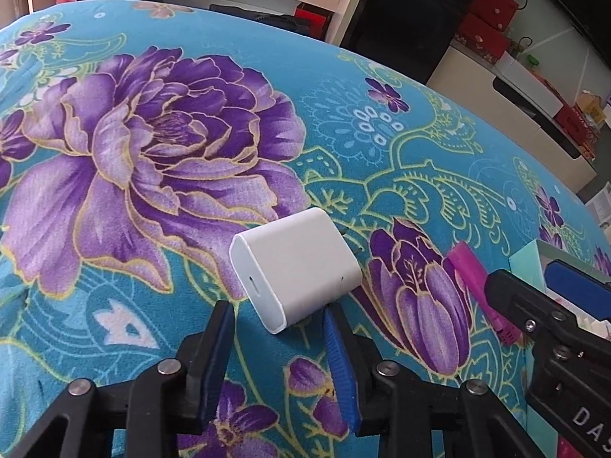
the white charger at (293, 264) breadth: 5 cm
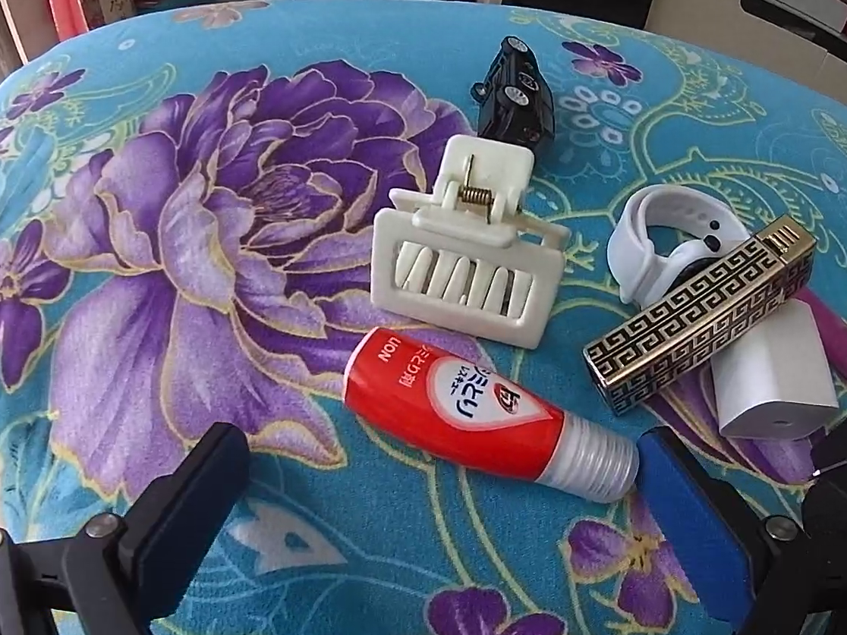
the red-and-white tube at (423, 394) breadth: 2 cm
